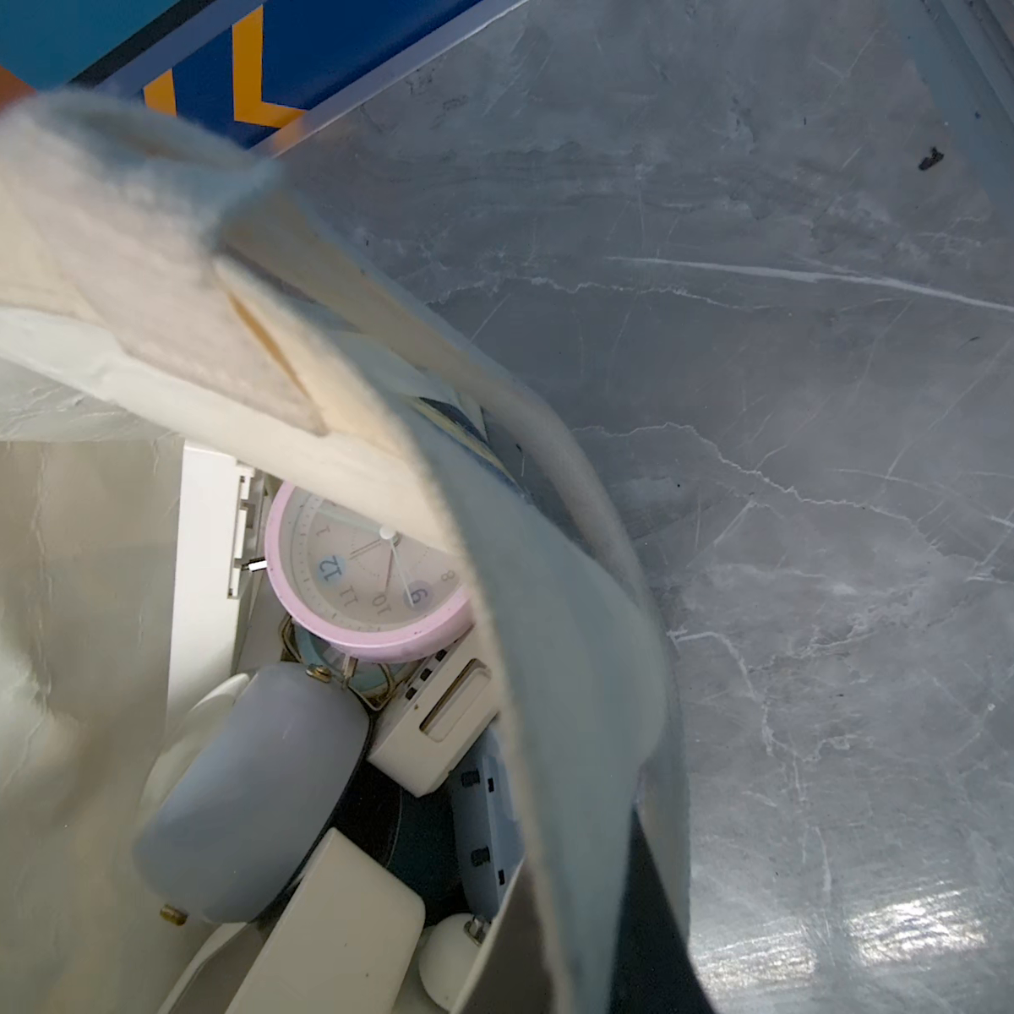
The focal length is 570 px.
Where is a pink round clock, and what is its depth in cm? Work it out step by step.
Pixel: (370, 589)
Edges: (266, 545), (464, 633)
Span in the image = √((464 − 266)² + (633 − 545)²) = 217 px
Physical span ≈ 8.3 cm
Depth = focal length × physical span ÷ span in the image = 570 × 8.3 ÷ 217 = 21.8 cm
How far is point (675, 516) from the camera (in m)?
0.313
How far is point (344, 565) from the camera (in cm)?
22.8
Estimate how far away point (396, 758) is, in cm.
24.9
